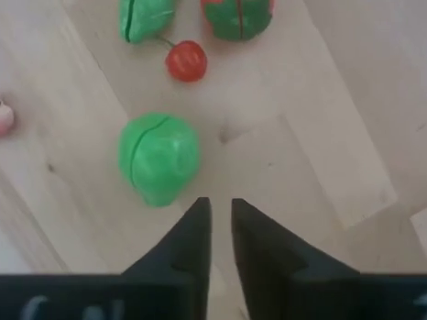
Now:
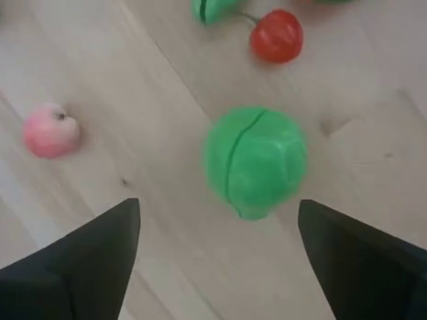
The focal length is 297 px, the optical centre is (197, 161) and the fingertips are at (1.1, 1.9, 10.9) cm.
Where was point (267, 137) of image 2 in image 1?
[166, 137]
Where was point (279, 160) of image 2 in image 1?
[173, 154]
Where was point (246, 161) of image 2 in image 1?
[148, 155]
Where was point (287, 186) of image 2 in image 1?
[178, 175]
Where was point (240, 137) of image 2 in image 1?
[143, 135]
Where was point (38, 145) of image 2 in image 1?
out of view
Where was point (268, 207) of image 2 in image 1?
[169, 195]
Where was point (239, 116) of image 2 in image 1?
[148, 119]
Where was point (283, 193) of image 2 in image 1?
[178, 183]
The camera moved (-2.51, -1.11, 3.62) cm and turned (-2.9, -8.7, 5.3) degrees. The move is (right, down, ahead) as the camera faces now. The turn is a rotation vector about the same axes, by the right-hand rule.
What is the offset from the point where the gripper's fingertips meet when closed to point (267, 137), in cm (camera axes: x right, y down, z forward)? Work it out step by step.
Same point in image 1: (166, 137)
Lens distortion: small
Corrected for the turn = (166, 137) rotated by (2.9, 8.7, -5.3) degrees = (208, 123)
Disparity in x = 208 - 267 = -59 px
Pixels from centre = 208 - 197 = 11 px
Depth = (focal length * move right - pixels from centre * move ahead) / disparity = (297 * (-2.51) - 11 * 3.62) / (-59) = (-745.47 - 39.82) / (-59) = -785.29 / (-59) = 13.3 cm
Right of the camera = (x - centre x) * depth / focal length = (267 - 197) * 13.3 / 297 = 3.1 cm
Down from the camera = (y - centre y) * depth / focal length = (137 - 161) * 13.3 / 297 = -1.1 cm
Offset = (right, down, depth) - fingertips = (3.1, -1.1, 13.3) - (1.1, 1.9, 10.9) = (2.0, -3.0, 2.4) cm
Between the fingers? no
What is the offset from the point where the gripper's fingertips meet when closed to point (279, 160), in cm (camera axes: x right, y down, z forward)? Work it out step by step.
Same point in image 1: (173, 154)
Lens distortion: small
Corrected for the turn = (173, 154) rotated by (2.9, 8.7, -5.3) degrees = (217, 139)
Disparity in x = 217 - 279 = -62 px
Pixels from centre = 217 - 197 = 20 px
Depth = (focal length * move right - pixels from centre * move ahead) / disparity = (297 * (-2.51) - 20 * 3.62) / (-62) = (-745.47 - 72.4) / (-62) = -817.87 / (-62) = 13.2 cm
Right of the camera = (x - centre x) * depth / focal length = (279 - 197) * 13.2 / 297 = 3.6 cm
Down from the camera = (y - centre y) * depth / focal length = (160 - 161) * 13.2 / 297 = 0.0 cm
Offset = (right, down, depth) - fingertips = (3.6, 0.0, 13.2) - (1.1, 1.9, 10.9) = (2.5, -1.9, 2.3) cm
Between the fingers? no
